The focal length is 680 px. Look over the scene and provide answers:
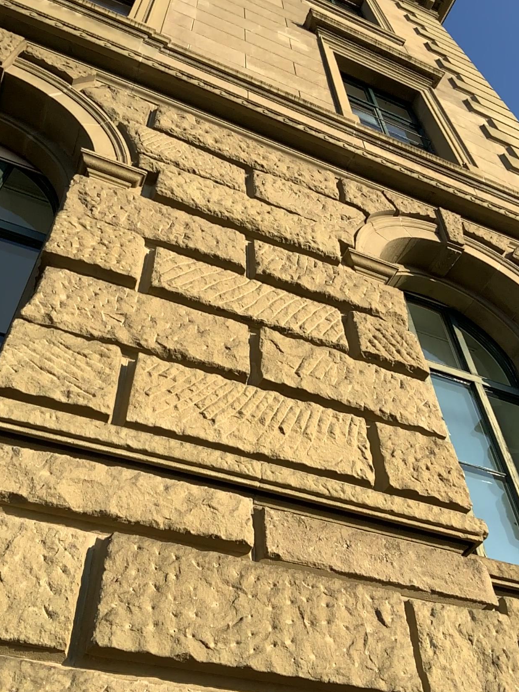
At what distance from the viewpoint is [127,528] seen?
8.56 feet

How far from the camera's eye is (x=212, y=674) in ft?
7.58

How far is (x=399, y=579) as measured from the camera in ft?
9.63

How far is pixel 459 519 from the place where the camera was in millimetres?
3334

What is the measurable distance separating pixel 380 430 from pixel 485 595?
951 mm

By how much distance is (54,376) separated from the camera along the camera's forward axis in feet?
9.77

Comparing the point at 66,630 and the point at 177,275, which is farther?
the point at 177,275

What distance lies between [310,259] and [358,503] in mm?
2104

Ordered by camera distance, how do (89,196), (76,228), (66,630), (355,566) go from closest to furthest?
(66,630)
(355,566)
(76,228)
(89,196)

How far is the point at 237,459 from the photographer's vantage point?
10.1ft

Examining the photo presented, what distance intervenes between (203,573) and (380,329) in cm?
233

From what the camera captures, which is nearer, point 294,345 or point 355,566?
point 355,566

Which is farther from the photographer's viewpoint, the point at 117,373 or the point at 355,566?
the point at 117,373

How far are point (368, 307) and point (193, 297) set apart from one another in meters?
1.33

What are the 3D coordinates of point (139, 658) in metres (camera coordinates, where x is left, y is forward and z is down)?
(0.40, 2.25, 1.04)

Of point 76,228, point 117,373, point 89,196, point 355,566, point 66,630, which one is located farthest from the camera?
point 89,196

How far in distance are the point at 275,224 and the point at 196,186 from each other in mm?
628

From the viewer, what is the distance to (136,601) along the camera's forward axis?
2.33 m

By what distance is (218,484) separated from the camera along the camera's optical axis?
2943 mm

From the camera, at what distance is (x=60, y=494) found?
101 inches

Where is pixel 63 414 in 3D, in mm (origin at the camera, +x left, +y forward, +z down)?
(818, 2844, 287)

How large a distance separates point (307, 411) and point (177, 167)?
232 cm

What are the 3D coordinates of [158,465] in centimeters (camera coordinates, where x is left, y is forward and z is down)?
(42, 286, 50)
